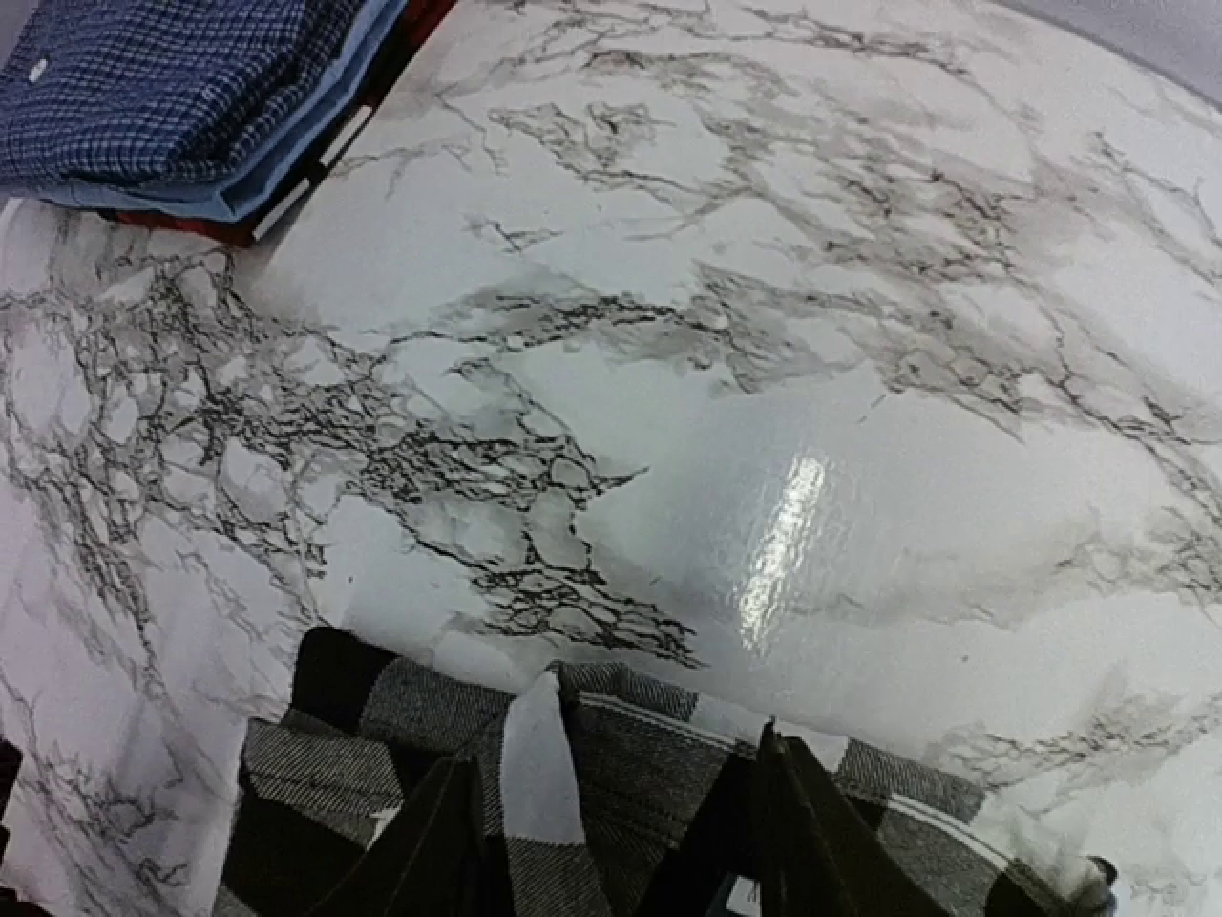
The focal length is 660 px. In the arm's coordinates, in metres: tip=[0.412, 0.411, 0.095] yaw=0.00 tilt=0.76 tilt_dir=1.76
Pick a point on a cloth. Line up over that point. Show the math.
Cloth: at (375, 734)
Spot straight below the gripper: (639, 740)
Gap right in the image ≈ -0.068 m
Gap up in the image ≈ -0.003 m
Image right, in the arm's axes = (cos(yaw), sin(yaw)) = (cos(0.00), sin(0.00)) = (1.000, 0.000)
Image up, in the arm's axes = (-sin(yaw), cos(yaw)) = (0.000, 1.000)
Move = gap right × image right + gap up × image up = -0.068 × (1.000, 0.000) + (-0.003) × (0.000, 1.000) = (-0.068, -0.003) m
Target = tip + move = (0.412, 0.411) + (-0.068, -0.003) = (0.344, 0.408) m
Distance to move = √((-0.068)² + (-0.003)²) = 0.068 m
Lined up before moving (within 0.02 m)? 0.068 ≥ 0.02, so no
